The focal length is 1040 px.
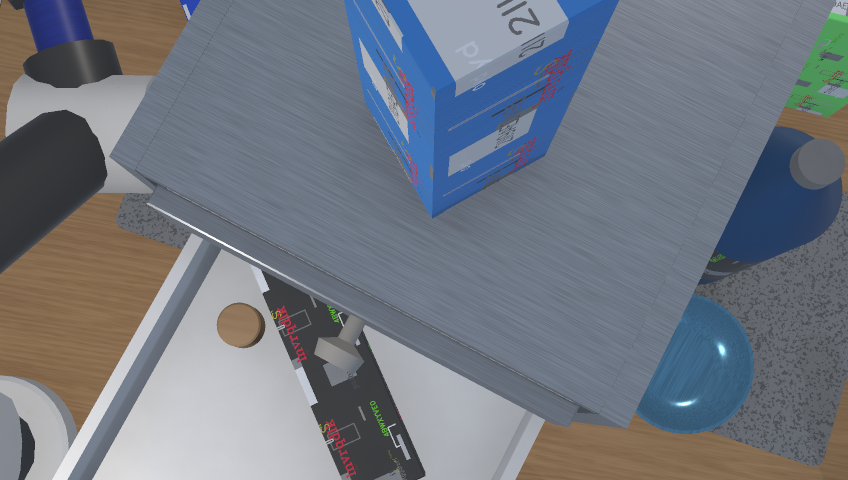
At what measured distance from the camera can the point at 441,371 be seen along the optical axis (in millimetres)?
679

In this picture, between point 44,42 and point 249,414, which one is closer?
point 249,414

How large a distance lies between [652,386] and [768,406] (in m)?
0.11

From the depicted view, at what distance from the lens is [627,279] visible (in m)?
0.52

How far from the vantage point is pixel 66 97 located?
2.771 feet

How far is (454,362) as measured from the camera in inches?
20.87

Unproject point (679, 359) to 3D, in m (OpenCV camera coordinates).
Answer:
(0.232, 0.109, 0.949)

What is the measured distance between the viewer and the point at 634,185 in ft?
1.73

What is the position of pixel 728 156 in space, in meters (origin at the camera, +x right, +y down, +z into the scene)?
(0.154, -0.042, 0.528)

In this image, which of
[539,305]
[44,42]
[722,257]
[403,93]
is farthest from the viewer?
[44,42]

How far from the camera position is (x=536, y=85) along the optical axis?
37.2 centimetres

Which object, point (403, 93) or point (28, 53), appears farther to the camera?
point (28, 53)

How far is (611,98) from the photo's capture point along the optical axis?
53.3cm

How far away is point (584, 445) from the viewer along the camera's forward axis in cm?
94.3

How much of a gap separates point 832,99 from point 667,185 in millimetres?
493

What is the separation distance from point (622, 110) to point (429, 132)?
0.20m

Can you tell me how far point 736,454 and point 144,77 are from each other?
0.61m
